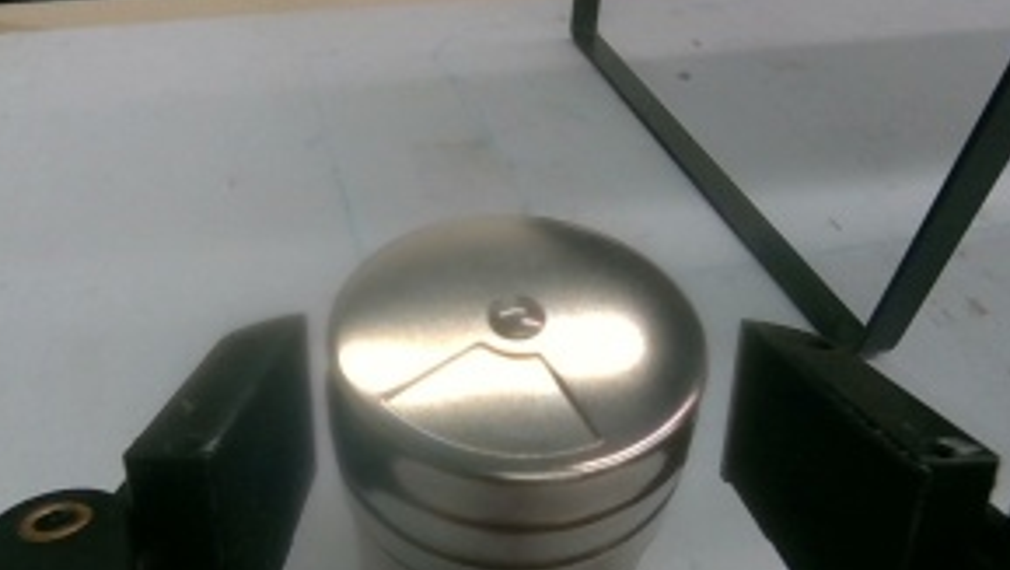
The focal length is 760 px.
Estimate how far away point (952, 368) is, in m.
0.189
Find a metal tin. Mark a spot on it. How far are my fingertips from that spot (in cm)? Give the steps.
Where the fingertips would meet: pixel (513, 397), depth ≈ 11.4 cm
Metal tin: pixel (515, 337), depth ≈ 8.1 cm
Forward = object depth − fingertip depth = 8.1 − 11.4 = -3.3 cm
Right of the fingertips ≈ -0.3 cm
Down from the fingertips ≈ -0.9 cm
Distance = √(forward² + right² + down²) = √((-3.3)² + (-0.3)² + (-0.9)²) = 3.4 cm
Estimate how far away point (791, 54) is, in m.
0.315
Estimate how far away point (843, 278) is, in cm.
21.3
